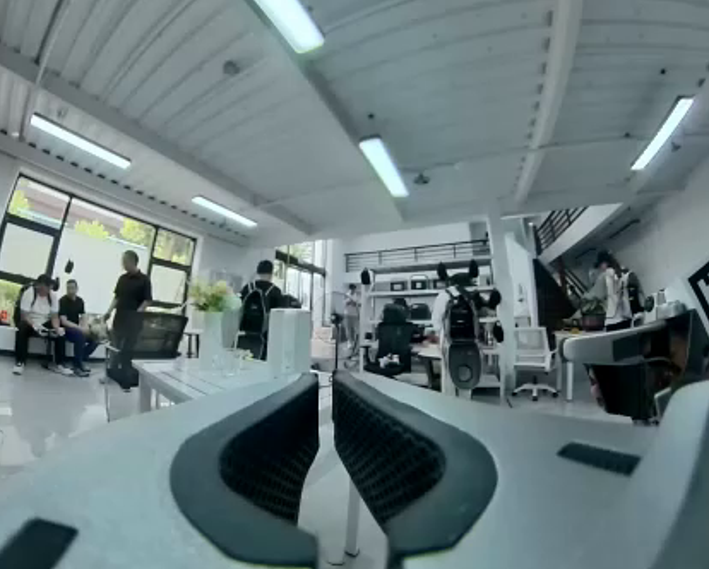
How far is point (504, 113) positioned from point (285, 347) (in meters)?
2.871

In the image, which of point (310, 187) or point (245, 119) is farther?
point (310, 187)

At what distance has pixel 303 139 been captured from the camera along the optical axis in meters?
2.501

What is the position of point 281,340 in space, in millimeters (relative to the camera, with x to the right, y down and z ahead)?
(-209, 167, 739)

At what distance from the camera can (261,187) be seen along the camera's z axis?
3.506 meters

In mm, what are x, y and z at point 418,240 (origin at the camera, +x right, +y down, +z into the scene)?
(1683, -1108, 6646)

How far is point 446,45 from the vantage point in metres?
1.421

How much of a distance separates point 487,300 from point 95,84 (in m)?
5.071

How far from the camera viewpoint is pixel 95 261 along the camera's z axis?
309.3cm

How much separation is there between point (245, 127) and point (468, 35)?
221.9cm

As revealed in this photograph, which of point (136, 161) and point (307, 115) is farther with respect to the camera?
point (136, 161)

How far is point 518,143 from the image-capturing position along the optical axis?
8.298 feet

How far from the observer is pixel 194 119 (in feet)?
6.483

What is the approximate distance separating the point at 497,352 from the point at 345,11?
398.2cm

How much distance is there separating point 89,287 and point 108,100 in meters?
3.234

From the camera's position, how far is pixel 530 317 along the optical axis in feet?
16.587

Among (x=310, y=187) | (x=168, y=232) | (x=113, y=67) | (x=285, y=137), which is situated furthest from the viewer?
(x=168, y=232)

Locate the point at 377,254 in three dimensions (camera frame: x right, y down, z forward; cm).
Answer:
(62.8, -79.3, 691.3)

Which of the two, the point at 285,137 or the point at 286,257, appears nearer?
the point at 285,137

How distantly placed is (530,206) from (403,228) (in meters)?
2.132

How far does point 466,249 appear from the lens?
656.6cm

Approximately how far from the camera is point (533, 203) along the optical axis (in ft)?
12.009

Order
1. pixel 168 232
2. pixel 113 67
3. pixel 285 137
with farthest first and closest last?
1. pixel 168 232
2. pixel 285 137
3. pixel 113 67
